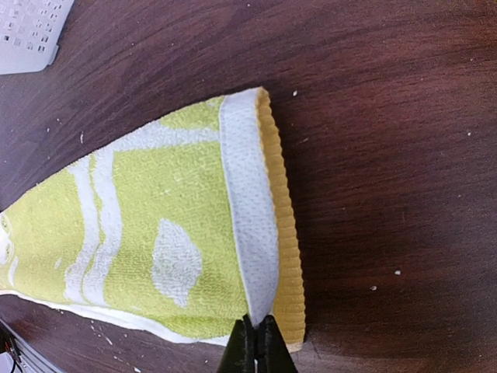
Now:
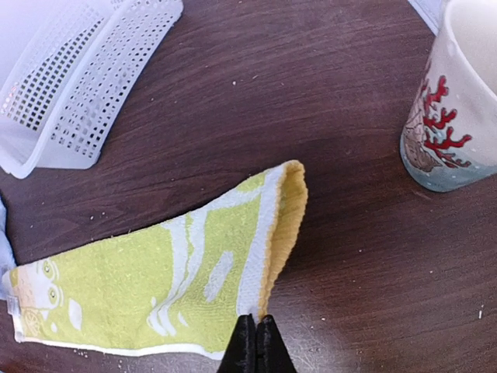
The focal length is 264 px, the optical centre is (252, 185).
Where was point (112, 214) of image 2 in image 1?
[66, 118]
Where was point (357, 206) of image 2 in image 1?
[455, 50]
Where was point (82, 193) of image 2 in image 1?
[41, 103]
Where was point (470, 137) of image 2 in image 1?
out of view
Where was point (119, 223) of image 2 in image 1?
[72, 127]
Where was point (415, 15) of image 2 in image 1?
out of view
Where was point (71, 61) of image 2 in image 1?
out of view
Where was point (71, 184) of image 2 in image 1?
[32, 96]
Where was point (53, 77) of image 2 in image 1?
out of view
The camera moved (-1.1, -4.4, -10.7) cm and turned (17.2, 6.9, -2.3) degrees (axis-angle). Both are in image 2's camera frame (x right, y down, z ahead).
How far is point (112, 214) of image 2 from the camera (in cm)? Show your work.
Match in image 1: (66, 118)
Lens distortion: too large to triangulate
Estimated depth ≈ 26.7 cm
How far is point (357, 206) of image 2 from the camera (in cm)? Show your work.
Match in image 1: (455, 50)
Lens distortion: too large to triangulate
Estimated depth ≈ 20.6 cm
